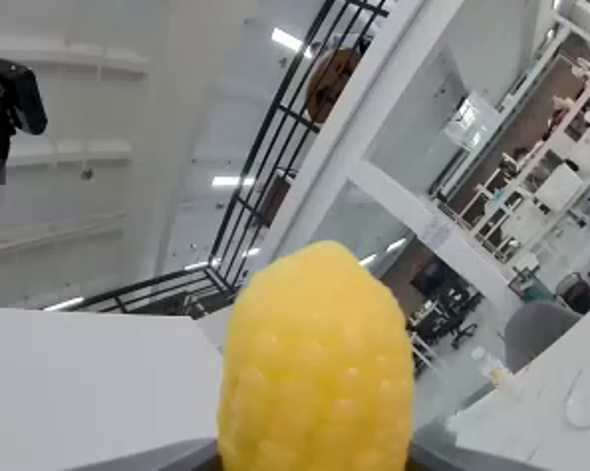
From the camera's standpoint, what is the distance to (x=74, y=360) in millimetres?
1092

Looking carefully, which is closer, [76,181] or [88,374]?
[88,374]

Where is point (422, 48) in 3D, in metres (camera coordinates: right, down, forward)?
(1.024, -1.597, 2.291)

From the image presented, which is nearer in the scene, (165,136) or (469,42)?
(469,42)

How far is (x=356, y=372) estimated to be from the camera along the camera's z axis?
72 millimetres

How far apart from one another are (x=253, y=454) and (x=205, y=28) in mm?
4834

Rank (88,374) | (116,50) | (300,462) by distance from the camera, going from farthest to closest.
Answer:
(116,50) > (88,374) > (300,462)

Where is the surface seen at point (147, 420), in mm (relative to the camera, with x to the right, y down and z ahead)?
(-605, 713, 993)

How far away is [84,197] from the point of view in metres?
4.49

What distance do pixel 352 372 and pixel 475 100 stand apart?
280.2 centimetres

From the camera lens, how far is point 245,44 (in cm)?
426.2

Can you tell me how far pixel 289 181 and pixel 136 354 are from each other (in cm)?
269.8

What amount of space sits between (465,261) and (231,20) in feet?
13.10

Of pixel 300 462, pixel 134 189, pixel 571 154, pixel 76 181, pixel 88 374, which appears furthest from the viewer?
pixel 134 189

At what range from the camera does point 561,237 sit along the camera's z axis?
216.4 centimetres

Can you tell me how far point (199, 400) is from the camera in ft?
3.95

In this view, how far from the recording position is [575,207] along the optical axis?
1.93 metres

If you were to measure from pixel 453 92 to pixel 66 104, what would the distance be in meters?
5.19

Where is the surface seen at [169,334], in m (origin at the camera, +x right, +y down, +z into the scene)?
(-0.704, 0.531, 1.544)

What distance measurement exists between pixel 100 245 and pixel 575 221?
6787 millimetres

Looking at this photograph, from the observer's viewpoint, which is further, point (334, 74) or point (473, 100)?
point (334, 74)

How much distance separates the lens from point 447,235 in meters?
2.40

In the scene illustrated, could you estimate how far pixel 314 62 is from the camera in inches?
124.22
